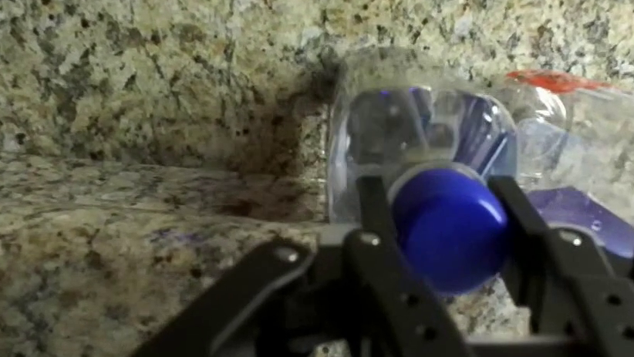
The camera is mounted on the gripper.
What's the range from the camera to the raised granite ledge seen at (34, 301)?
0.210m
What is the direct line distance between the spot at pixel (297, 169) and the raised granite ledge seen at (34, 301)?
0.152m
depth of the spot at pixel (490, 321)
0.224m
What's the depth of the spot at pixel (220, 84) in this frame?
0.304m
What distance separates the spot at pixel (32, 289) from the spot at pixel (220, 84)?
0.141m
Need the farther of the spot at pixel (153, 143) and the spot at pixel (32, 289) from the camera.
the spot at pixel (153, 143)
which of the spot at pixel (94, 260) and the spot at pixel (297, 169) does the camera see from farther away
the spot at pixel (297, 169)
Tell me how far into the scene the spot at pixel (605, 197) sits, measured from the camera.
0.203m
